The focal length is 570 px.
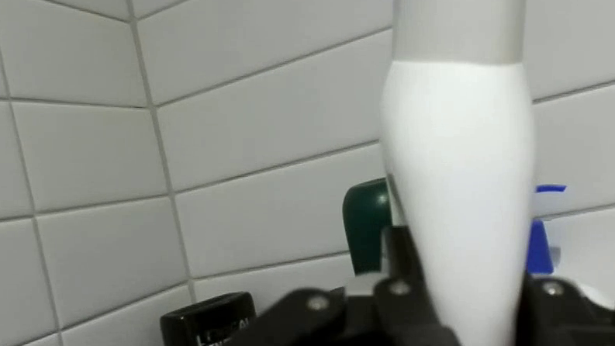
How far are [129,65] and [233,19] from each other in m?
0.094

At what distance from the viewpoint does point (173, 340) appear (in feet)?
1.284

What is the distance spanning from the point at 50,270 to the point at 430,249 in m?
0.303

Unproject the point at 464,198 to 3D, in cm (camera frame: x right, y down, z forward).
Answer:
(3.4, 0.6, 12.3)

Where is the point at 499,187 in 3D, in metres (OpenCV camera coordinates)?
(0.042, 0.003, 0.122)

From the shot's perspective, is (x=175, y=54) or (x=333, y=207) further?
(x=175, y=54)

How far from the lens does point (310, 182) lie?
42.8 cm

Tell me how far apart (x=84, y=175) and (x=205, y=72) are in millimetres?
127

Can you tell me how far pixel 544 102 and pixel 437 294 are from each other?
274 mm

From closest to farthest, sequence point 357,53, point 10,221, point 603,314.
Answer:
point 603,314
point 10,221
point 357,53

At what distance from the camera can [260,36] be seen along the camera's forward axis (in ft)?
1.470

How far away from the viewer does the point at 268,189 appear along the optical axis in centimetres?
44.3

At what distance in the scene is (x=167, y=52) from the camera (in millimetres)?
483

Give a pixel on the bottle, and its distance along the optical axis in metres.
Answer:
(457, 136), 0.123 metres

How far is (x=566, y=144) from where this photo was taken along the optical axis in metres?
0.355

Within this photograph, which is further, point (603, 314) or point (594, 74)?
point (594, 74)

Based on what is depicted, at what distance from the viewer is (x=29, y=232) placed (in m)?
0.354

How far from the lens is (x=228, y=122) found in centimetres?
45.7
